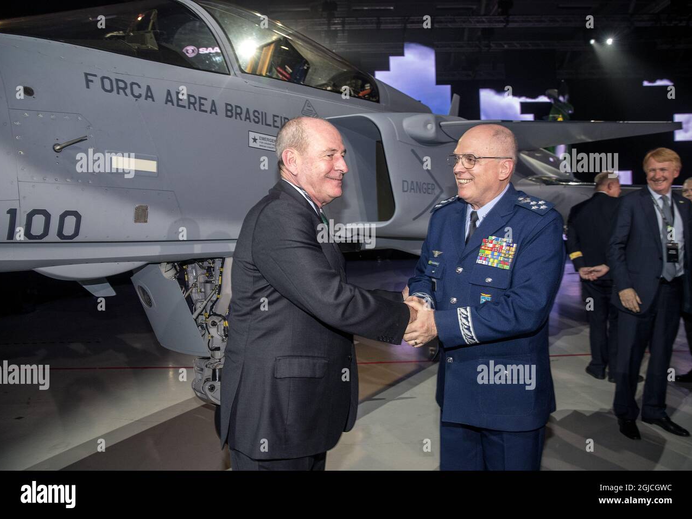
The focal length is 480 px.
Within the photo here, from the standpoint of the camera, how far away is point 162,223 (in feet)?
9.09

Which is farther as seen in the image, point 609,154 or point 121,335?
point 609,154

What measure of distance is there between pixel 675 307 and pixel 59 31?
4279 millimetres

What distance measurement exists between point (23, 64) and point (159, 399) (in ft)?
9.20

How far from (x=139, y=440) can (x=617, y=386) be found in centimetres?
338

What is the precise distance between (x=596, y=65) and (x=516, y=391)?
20.2 m

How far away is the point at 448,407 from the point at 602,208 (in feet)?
12.1

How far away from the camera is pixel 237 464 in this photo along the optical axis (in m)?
1.71

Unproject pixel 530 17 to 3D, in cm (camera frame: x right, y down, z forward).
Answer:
(531, -697, 1371)

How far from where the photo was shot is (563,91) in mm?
12458

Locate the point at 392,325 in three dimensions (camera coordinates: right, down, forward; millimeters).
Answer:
(168, 238, 1715)

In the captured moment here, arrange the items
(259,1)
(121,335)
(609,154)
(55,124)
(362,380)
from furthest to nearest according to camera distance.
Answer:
(609,154)
(259,1)
(121,335)
(362,380)
(55,124)

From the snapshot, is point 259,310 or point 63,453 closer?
point 259,310

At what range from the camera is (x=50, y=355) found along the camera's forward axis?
211 inches

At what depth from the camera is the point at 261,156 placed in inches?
128

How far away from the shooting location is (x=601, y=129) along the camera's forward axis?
15.8ft

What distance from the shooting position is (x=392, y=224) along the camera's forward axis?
3830 millimetres

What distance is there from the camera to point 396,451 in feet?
10.2

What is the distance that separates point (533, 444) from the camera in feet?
5.75

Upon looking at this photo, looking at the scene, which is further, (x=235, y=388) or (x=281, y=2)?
(x=281, y=2)

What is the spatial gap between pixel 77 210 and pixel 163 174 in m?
0.50

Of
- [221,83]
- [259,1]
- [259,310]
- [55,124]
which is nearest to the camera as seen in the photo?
[259,310]
